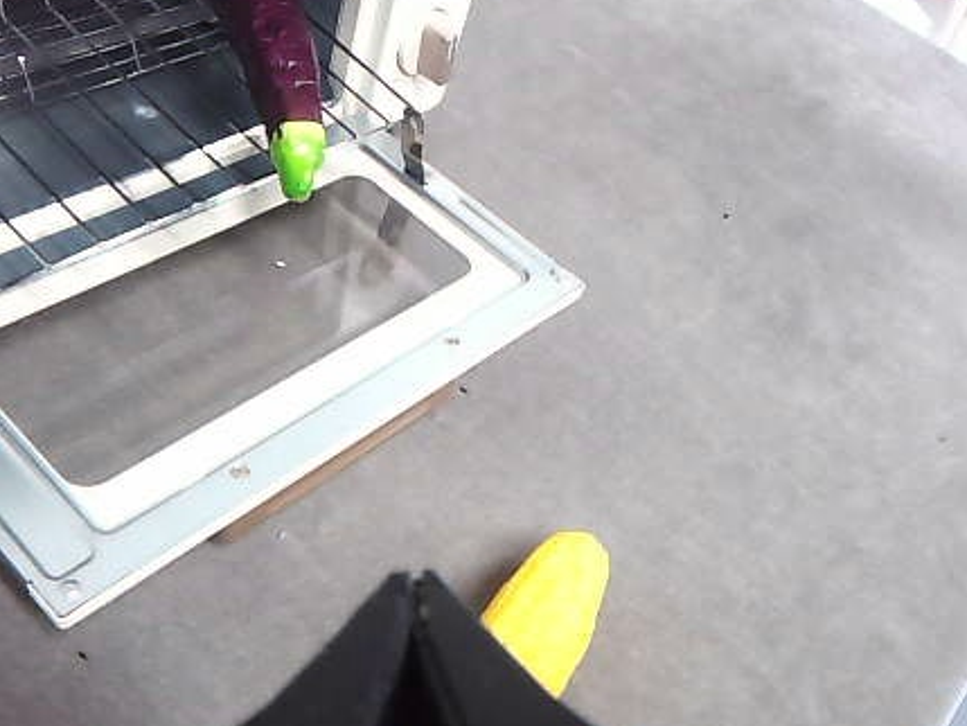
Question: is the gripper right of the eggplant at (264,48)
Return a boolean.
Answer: True

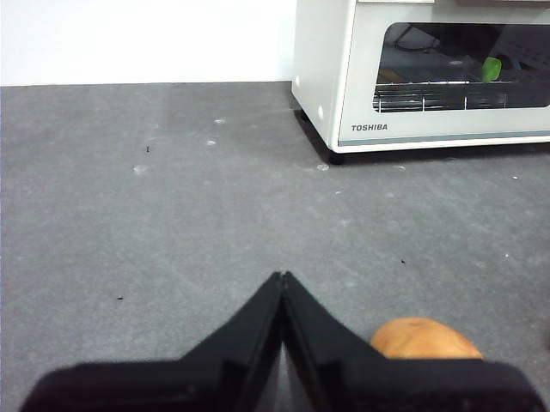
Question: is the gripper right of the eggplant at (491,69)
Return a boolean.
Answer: False

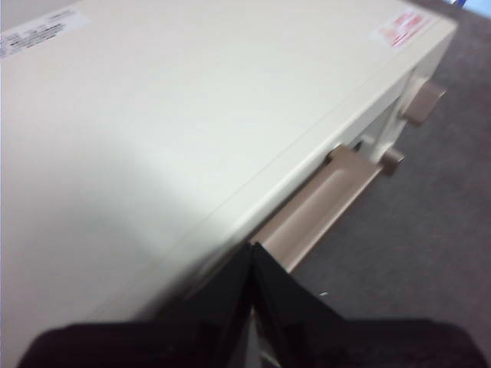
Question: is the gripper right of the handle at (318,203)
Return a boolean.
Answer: False

